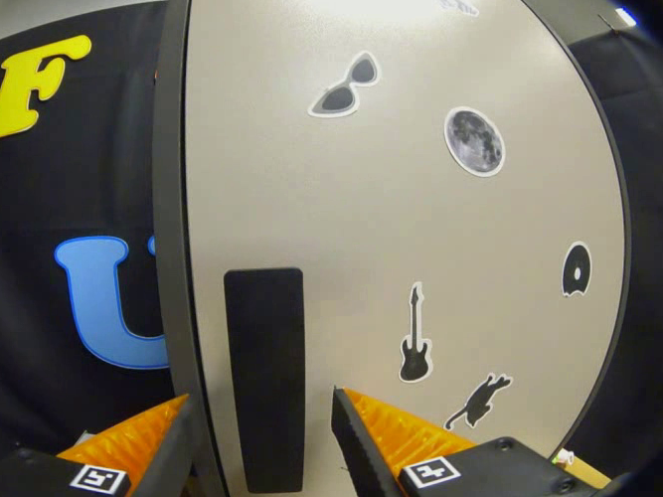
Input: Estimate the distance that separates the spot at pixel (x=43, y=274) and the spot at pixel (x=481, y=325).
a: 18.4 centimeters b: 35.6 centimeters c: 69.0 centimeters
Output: c: 69.0 centimeters
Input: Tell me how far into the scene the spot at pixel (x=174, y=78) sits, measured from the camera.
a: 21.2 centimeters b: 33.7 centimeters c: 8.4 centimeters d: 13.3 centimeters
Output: d: 13.3 centimeters
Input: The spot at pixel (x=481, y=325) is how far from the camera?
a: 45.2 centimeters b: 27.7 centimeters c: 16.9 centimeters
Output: c: 16.9 centimeters
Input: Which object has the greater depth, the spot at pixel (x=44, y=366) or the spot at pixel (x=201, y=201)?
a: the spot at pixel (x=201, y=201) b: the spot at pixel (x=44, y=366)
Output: b: the spot at pixel (x=44, y=366)
